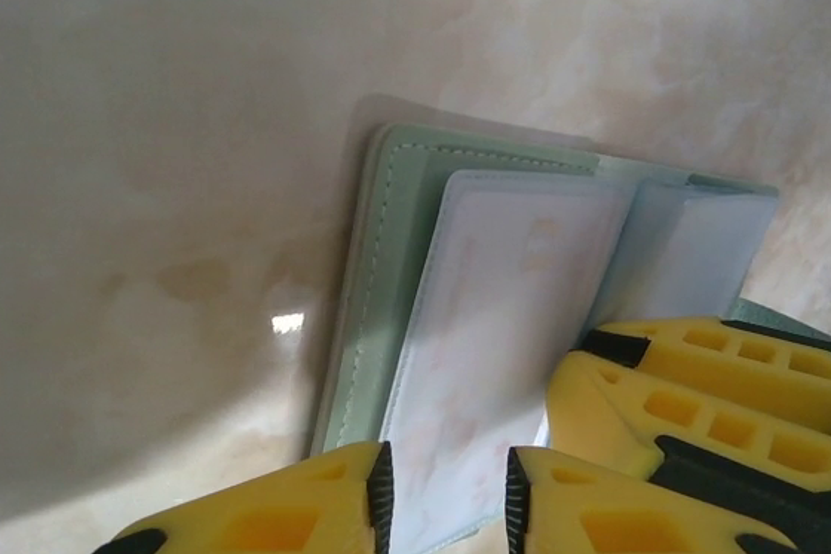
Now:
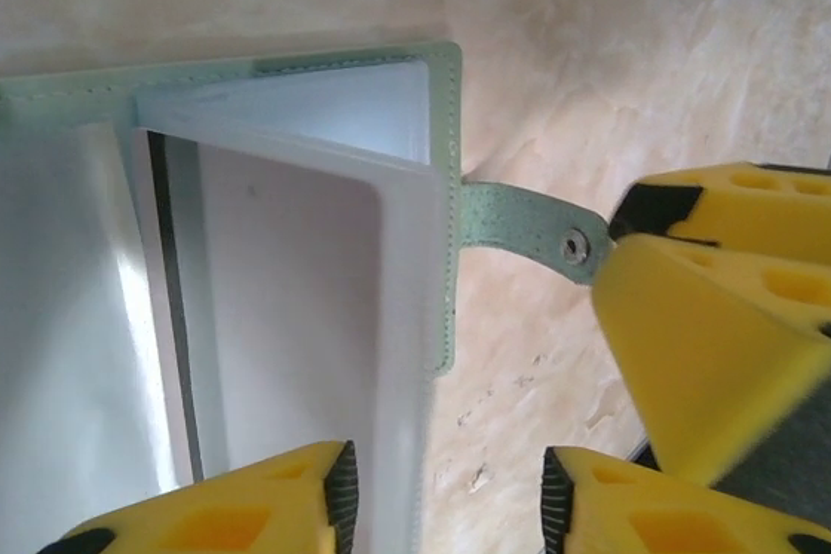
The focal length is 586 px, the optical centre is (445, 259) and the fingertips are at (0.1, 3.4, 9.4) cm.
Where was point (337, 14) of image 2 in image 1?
[699, 152]
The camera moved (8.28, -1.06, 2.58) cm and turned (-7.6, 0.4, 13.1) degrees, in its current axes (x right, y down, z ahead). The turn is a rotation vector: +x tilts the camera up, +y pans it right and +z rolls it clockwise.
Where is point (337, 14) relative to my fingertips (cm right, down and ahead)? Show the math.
In image 1: (699, 152)
Lens distortion: small
With the camera's turn undone = (699, 152) rotated by (7.6, -0.4, -13.1) degrees = (663, 13)
Shift in x = 663 - 337 = 326 px
Pixels from centre = 663 - 445 = 218 px
Depth = (focal length * move right - pixels from centre * move ahead) / shift = (586 * 8.28 - 218 * 2.58) / 326 = (4852.08 - 562.44) / 326 = 4289.64 / 326 = 13.2 cm
Right of the camera = (x - centre x) * depth / focal length = (337 - 445) * 13.2 / 586 = -2.4 cm
Down from the camera = (y - centre y) * depth / focal length = (14 - 259) * 13.2 / 586 = -5.5 cm
Offset = (right, down, depth) - fingertips = (-2.4, -5.5, 13.2) - (0.1, 3.4, 9.4) = (-2.5, -8.9, 3.8) cm
Between the fingers? no
